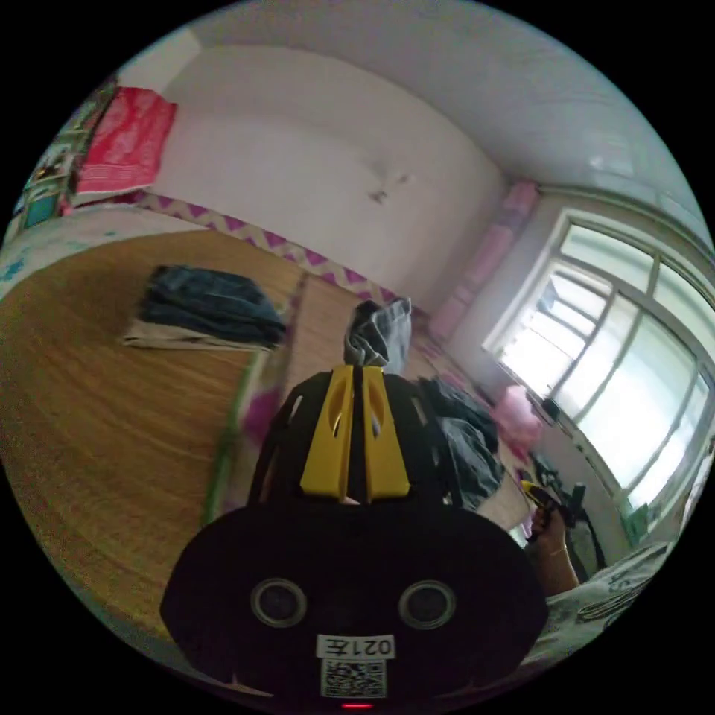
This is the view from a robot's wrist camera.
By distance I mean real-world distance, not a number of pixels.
Operator: Any idea how far point x=460, y=225 is from point x=515, y=220? Use a full sentence.
Robot: Measured in 3D, the distance from point x=460, y=225 to point x=515, y=220 is 0.66 m.
Operator: How far apart are point x=246, y=325 and point x=386, y=200 in real space, point to point? Tell me briefly.
Robot: The 3D distance between point x=246, y=325 and point x=386, y=200 comes to 2.02 m.
Operator: nearer the camera? point x=382, y=196 or point x=222, y=436
Use a full sentence.
Robot: Out of point x=382, y=196 and point x=222, y=436, closest to the camera is point x=222, y=436.
Operator: Report the depth value at point x=246, y=325. Tell me briefly.
Robot: The distance from the camera to point x=246, y=325 is 0.53 m.
Operator: I'd like to know which is nearer the camera: point x=386, y=200 or point x=287, y=281. Tell me briefly.
Robot: Depth-wise, of point x=386, y=200 and point x=287, y=281, the nearer is point x=287, y=281.
